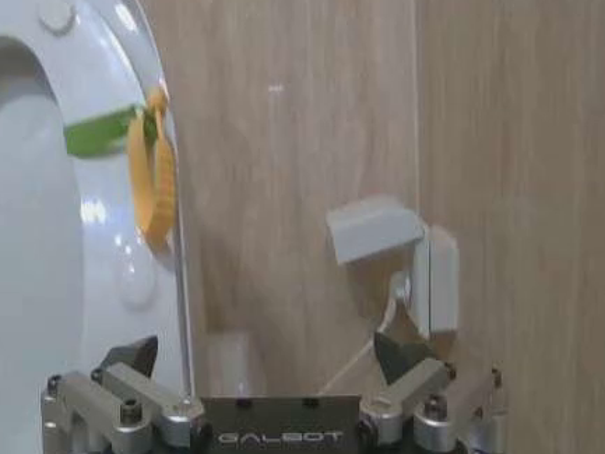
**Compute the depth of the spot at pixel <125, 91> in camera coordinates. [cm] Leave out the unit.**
38.4

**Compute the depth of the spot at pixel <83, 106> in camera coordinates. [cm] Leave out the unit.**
38.1

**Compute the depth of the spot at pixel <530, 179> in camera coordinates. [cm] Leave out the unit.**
43.7

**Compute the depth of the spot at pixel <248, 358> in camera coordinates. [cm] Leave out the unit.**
58.5

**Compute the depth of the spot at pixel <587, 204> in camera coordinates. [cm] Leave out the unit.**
36.7

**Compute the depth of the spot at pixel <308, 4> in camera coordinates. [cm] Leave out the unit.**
69.1

